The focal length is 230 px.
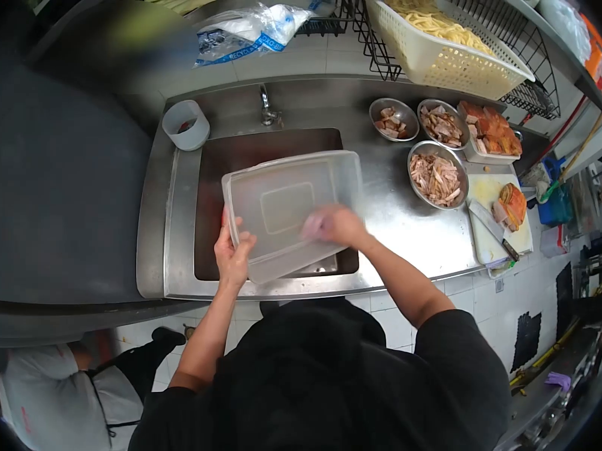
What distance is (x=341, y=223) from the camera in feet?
1.855

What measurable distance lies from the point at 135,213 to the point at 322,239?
0.530 metres

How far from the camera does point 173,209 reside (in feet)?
2.373

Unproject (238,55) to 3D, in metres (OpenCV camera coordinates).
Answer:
(-0.091, -0.250, 0.262)

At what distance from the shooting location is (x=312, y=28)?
0.303 m

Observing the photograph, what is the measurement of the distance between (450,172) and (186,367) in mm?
886

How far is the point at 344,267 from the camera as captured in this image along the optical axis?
3.159 ft

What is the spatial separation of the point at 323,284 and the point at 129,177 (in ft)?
2.147

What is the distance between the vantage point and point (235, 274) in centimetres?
41.6

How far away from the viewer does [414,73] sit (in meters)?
0.270

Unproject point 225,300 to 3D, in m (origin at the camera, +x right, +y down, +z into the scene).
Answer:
(-0.148, 0.148, 0.421)

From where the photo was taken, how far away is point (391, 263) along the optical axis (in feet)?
1.538

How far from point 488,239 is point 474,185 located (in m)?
0.221

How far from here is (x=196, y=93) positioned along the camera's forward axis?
660 millimetres

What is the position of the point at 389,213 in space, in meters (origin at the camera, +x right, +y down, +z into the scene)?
(0.285, -0.038, 0.710)

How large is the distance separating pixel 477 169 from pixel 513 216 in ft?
0.840

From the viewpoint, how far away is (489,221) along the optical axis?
659 mm

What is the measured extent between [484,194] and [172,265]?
1178 millimetres
